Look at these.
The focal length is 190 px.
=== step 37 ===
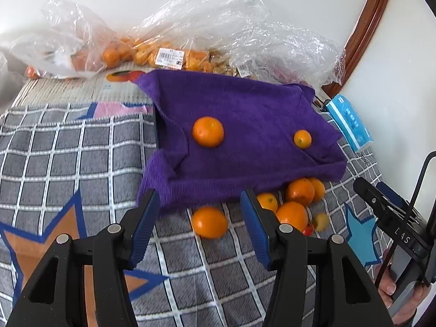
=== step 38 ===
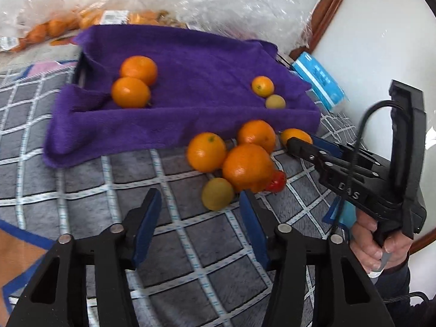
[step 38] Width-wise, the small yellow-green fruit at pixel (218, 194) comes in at 0.026 m.
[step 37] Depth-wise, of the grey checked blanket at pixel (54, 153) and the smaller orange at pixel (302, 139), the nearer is the grey checked blanket.
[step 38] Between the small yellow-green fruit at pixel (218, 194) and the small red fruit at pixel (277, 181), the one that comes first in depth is the small yellow-green fruit.
